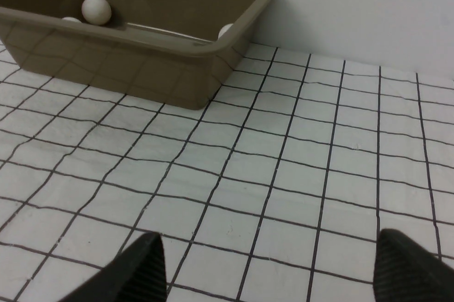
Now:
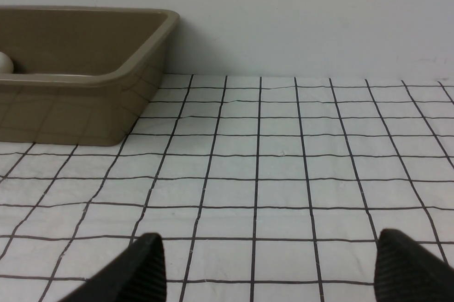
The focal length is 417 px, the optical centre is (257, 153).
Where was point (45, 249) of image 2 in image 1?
[130, 200]
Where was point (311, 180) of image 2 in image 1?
[382, 180]
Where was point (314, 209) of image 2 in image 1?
[380, 211]
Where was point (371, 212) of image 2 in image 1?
[438, 225]
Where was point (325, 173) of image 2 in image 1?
[397, 175]
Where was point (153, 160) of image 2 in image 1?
[232, 131]
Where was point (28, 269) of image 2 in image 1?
[115, 215]
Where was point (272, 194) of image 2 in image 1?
[341, 188]
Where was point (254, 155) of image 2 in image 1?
[327, 143]
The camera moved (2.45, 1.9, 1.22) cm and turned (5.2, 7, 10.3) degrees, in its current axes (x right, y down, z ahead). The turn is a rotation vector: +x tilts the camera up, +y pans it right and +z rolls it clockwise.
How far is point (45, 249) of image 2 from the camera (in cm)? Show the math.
Same point in image 1: (130, 200)
Lens distortion: small
With the camera's turn undone = (130, 200) rotated by (-5.2, -7, -10.3) degrees = (84, 270)
Disparity in x = 84 - 45 = 39 px
Pixels from centre = 84 - 257 = -173 px
Depth = (focal length · move right - pixels from centre · move ahead) / disparity = (417 · 2.45 - (-173) · 1.22) / 39 = (1021.65 - (-211.06)) / 39 = 1232.71 / 39 = 31.6 cm
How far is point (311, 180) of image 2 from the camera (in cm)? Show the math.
Same point in image 1: (382, 180)
Lens distortion: small
With the camera's turn undone = (382, 180) rotated by (-5.2, -7, -10.3) degrees = (335, 199)
Disparity in x = 335 - 311 = 24 px
Pixels from centre = 335 - 257 = 78 px
Depth = (focal length · move right - pixels from centre · move ahead) / disparity = (417 · 2.45 - 78 · 1.22) / 24 = (1021.65 - 95.16) / 24 = 926.49 / 24 = 38.6 cm
